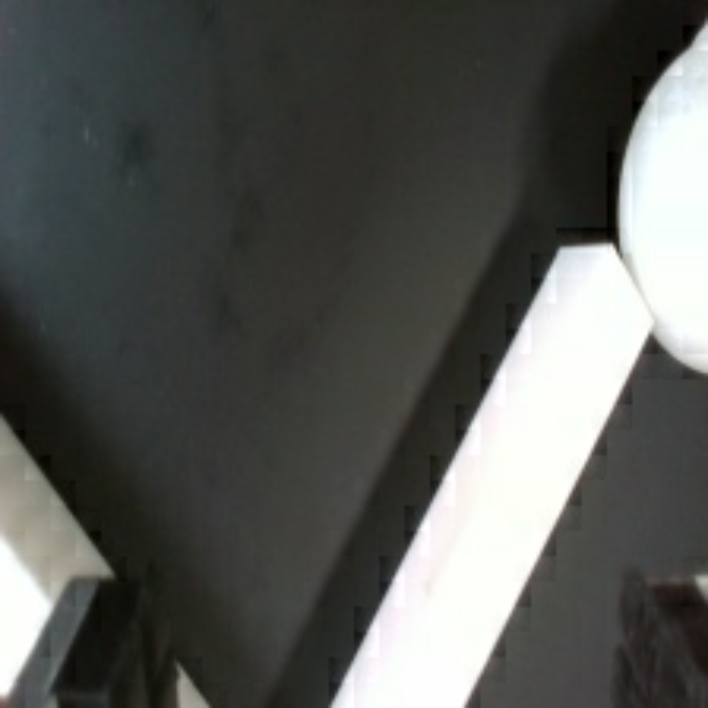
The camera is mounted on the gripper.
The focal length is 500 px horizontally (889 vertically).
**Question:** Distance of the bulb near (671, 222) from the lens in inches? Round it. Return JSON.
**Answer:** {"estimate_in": 6}

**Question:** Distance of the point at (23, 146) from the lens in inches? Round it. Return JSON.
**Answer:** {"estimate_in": 6}

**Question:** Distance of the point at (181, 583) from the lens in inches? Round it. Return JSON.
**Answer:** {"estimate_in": 7}

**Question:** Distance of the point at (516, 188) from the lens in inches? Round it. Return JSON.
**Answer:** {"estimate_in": 7}

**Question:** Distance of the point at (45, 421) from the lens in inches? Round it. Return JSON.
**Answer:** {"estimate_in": 6}

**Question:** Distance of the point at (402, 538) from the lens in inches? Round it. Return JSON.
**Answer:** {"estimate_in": 7}

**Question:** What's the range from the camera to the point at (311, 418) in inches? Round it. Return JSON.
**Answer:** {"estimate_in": 7}

